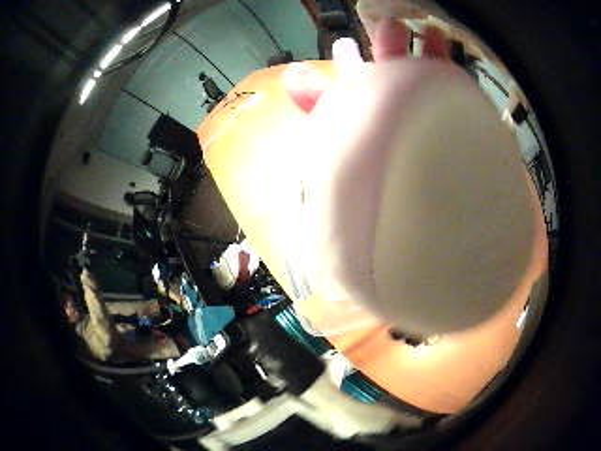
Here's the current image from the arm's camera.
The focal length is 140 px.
Depth reading at pixel x=196, y=324? Roughly is fine. Tell me briefly. Answer: 19 inches from the camera.
I need the actual distance from pixel x=286, y=132 to pixel x=196, y=324, not the on-screen one. Roughly is fine. Tell me briefly. Answer: 41 inches or so.
Pixel x=207, y=314 or pixel x=286, y=132, farther from camera? Answer in a sentence. Answer: My answer is pixel x=286, y=132.
does pixel x=254, y=177 sit closer to the lens than pixel x=248, y=111 does Answer: yep
